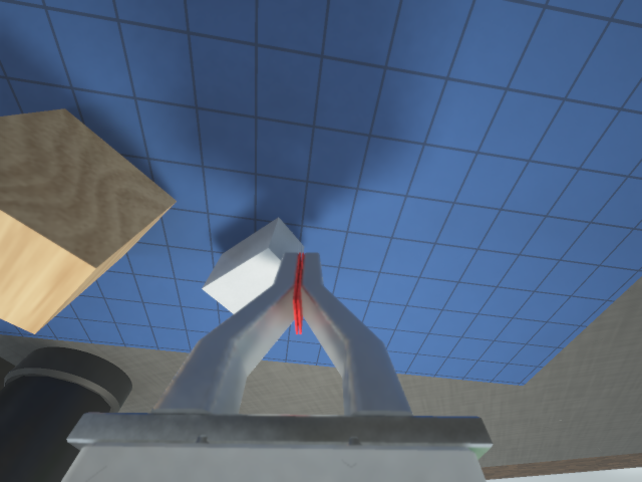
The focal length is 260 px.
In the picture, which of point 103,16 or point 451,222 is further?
point 451,222

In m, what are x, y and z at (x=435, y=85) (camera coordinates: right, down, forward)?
(0.049, -0.066, 0.109)

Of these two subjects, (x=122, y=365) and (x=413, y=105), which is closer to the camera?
(x=413, y=105)

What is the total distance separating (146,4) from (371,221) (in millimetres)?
132

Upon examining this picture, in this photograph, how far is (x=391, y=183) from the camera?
133 mm

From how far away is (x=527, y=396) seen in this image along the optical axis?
9.74 inches

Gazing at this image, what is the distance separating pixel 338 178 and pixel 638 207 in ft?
0.54

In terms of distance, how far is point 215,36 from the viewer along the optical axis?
101mm

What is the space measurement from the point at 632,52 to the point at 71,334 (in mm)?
373

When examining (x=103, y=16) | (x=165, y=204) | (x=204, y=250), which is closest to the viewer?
(x=103, y=16)

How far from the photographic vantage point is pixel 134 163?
0.13 meters

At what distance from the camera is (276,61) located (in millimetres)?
105

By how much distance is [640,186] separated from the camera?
0.431 ft

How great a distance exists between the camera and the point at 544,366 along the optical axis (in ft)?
0.71

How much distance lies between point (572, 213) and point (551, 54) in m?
0.08

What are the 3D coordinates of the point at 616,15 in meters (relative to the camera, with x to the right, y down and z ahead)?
(0.111, -0.085, 0.096)

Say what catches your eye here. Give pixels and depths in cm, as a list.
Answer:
- cube (64, 213): 9.2 cm
- block (251, 265): 12.4 cm

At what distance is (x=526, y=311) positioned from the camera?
18.3cm
